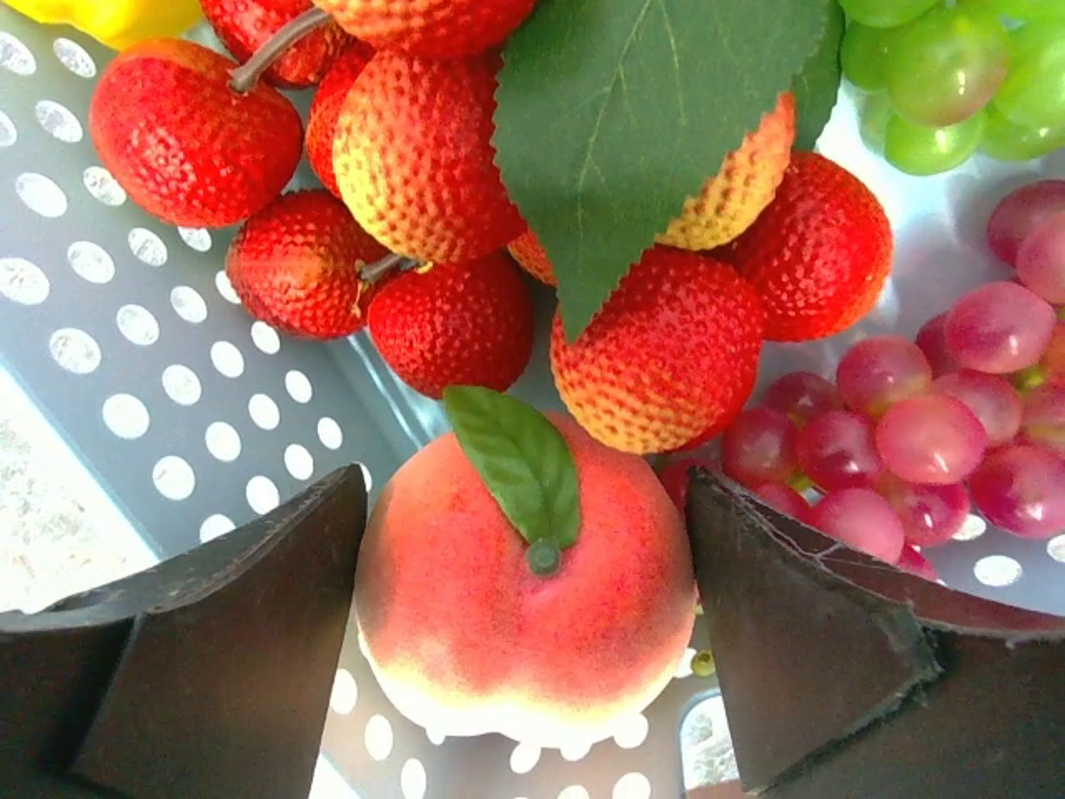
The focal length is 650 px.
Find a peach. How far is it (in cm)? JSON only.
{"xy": [478, 645], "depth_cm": 11.2}
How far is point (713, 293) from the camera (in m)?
0.117
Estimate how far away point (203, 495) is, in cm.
13.6
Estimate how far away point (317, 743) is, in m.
0.114
